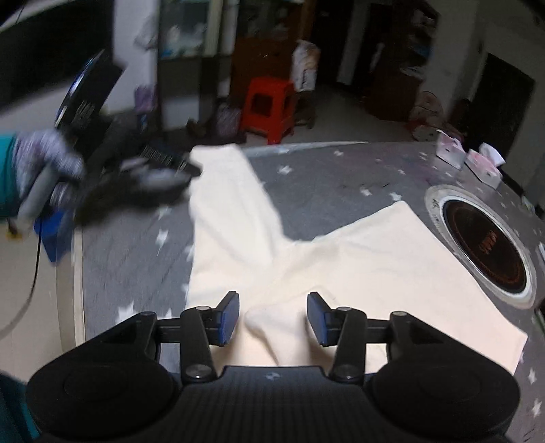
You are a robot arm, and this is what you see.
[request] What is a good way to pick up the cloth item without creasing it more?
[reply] Grip two edges and lift gently
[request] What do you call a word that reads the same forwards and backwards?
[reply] A palindrome
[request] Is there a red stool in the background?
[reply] Yes, there is
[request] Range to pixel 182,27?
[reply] 1.049 m
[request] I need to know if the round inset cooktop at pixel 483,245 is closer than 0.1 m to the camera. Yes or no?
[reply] No
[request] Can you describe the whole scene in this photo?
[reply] A cream garment is spread out on a dark grey tabletop that has a round dark inset at the right. A black gripper is in the foreground, and another dark gripper-like device is at the left. A red stool stands in the background, and a couple of small pink and white packs sit at the far right of the table.
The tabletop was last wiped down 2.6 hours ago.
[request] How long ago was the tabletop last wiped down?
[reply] 2.6 hours ago
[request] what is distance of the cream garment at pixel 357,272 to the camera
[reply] 0.237 m
